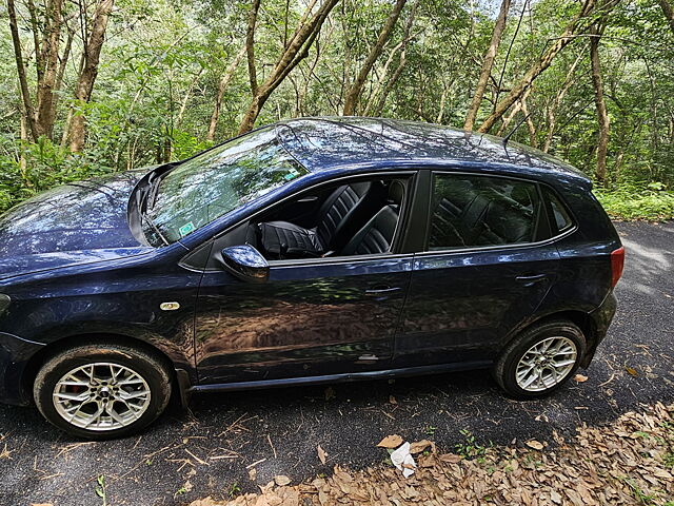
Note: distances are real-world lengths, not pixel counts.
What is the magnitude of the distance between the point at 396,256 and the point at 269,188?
824 millimetres

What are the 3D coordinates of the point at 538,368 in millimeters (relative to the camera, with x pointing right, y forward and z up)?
(1454, 3053, -832)

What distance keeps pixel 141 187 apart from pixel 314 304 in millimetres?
1620

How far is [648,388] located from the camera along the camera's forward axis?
3.35m

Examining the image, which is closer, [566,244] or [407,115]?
[566,244]

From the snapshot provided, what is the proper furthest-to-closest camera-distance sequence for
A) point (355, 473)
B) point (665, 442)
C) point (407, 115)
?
point (407, 115) → point (665, 442) → point (355, 473)

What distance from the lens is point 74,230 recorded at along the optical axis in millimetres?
2396

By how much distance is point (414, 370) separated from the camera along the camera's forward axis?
2.80 meters

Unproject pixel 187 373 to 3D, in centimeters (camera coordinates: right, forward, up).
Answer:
(-85, 241, -69)

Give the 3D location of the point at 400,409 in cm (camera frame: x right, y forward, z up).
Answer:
(43, 289, -107)

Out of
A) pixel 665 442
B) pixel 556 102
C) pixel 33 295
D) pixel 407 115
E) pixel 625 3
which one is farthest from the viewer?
pixel 407 115

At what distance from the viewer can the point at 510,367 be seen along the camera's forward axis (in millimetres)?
2973

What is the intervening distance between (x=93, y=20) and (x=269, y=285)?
784 centimetres

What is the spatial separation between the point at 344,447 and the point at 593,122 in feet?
52.1

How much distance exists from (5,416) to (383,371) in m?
2.29

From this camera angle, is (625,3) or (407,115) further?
(407,115)

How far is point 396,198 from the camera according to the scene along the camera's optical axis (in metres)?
2.66

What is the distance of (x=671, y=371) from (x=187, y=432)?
3.84m

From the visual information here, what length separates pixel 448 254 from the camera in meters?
2.53

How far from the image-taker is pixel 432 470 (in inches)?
97.7

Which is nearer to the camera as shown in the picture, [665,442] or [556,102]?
[665,442]

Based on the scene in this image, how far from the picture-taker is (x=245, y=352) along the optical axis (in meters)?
2.42

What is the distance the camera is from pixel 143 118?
5746 mm
